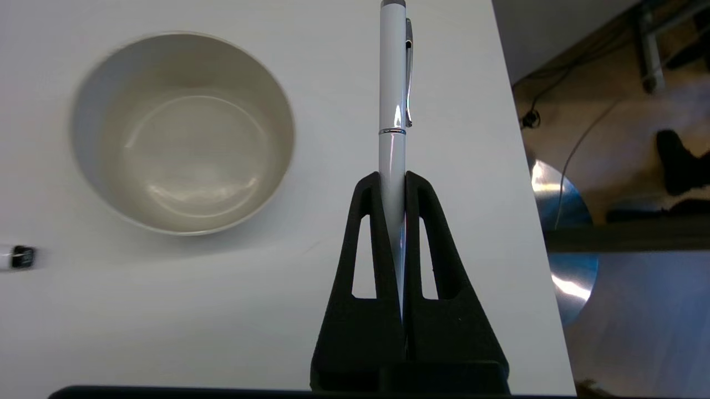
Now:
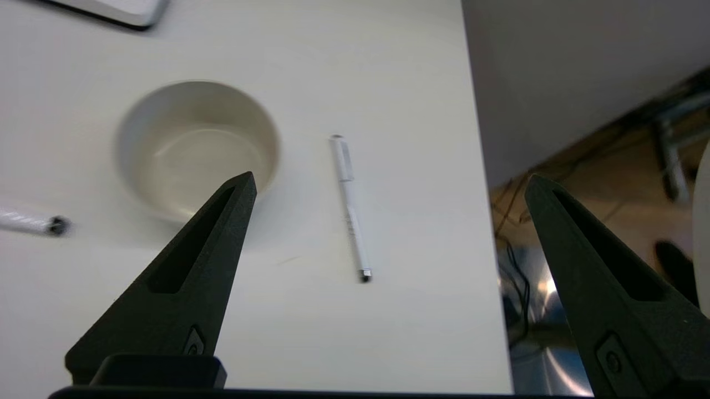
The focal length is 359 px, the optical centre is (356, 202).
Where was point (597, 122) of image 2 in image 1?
[593, 23]
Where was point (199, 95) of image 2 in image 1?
[168, 53]
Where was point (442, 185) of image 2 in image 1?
[469, 127]
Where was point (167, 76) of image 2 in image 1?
[110, 26]
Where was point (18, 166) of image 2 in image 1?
out of view
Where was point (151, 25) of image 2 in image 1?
out of view
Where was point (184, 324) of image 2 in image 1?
on the gripper
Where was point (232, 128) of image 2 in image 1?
[217, 91]
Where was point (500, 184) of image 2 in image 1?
hidden
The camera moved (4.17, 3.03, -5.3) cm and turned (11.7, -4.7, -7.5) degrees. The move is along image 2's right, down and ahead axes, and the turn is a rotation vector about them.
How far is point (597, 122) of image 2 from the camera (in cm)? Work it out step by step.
Same point in image 1: (593, 23)
Lens distortion: small
With the camera's turn undone = (593, 23) rotated by (-11.7, 4.7, 7.5) degrees = (636, 132)
Disparity in x = 636 - 597 = 39 px
Pixels from centre = 636 - 356 = 280 px
Depth = (focal length × move right - pixels from centre × move ahead) / disparity = (359 × 4.17 - 280 × (-5.3)) / 39 = (1497.03 - (-1484)) / 39 = 2981.03 / 39 = 76.4 cm
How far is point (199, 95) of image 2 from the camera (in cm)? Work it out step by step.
Same point in image 1: (168, 53)
Lens distortion: small
With the camera's turn undone = (168, 53) rotated by (-11.7, 4.7, 7.5) degrees = (229, 118)
Disparity in x = 229 - 199 = 30 px
Pixels from centre = 229 - 356 = -127 px
Depth = (focal length × move right - pixels from centre × move ahead) / disparity = (359 × 4.17 - (-127) × (-5.3)) / 30 = (1497.03 - 673.1) / 30 = 823.93 / 30 = 27.5 cm
